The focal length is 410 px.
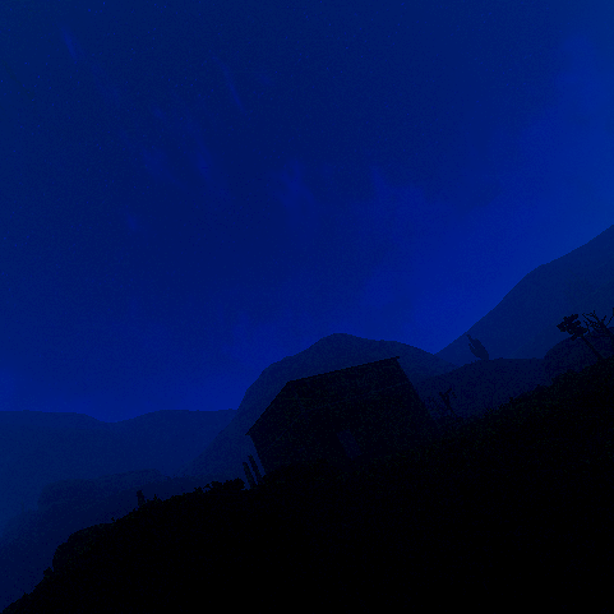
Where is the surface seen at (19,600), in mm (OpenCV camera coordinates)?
(-8842, 9058, 11599)

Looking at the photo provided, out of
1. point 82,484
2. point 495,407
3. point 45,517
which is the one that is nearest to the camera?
point 495,407

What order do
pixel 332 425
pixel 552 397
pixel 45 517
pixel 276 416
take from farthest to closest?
pixel 45 517 → pixel 276 416 → pixel 332 425 → pixel 552 397

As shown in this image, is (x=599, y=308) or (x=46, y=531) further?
(x=599, y=308)

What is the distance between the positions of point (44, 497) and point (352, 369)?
49.5 meters

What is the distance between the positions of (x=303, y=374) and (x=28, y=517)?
44079mm

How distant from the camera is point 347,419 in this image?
26335mm

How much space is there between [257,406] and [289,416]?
46.3 m

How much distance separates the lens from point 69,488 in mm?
52791

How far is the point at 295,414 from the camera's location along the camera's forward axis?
25946 millimetres

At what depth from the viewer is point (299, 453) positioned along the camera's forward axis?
2592 cm

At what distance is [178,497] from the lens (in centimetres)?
1227

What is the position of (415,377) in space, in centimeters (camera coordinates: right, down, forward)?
(1517, 1016, 5773)

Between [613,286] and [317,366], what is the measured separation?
48.8 metres

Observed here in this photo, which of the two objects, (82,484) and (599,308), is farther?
(599,308)

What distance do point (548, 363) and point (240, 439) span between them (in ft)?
155

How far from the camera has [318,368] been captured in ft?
228

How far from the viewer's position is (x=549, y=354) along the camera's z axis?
138 ft

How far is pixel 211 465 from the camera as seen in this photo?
68.8 meters

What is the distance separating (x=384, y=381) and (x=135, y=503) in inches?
1387

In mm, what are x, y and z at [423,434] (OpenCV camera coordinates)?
(8056, 9033, 28347)

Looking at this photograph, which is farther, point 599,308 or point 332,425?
point 599,308

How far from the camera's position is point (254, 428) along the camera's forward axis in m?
30.4
